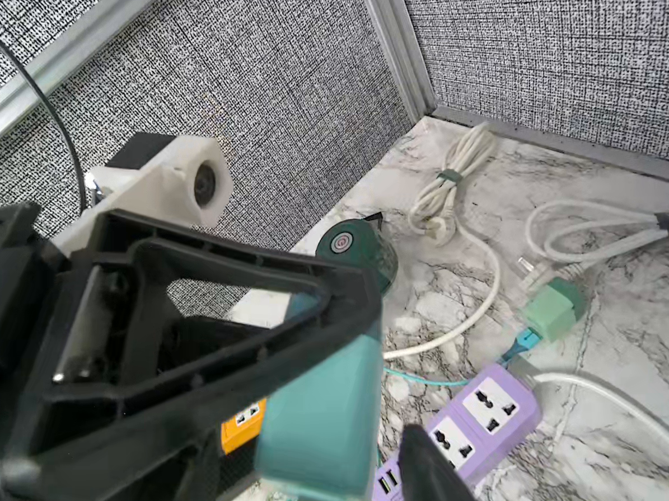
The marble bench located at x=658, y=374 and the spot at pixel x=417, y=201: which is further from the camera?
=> spot at pixel x=417, y=201
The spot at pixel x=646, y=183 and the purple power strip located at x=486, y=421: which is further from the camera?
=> spot at pixel x=646, y=183
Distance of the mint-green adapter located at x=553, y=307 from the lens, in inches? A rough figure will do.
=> 14
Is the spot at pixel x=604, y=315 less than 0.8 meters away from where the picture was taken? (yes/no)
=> Yes.
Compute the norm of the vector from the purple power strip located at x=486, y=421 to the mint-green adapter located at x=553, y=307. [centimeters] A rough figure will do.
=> 11
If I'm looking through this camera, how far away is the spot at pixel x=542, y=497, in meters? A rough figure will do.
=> 0.32
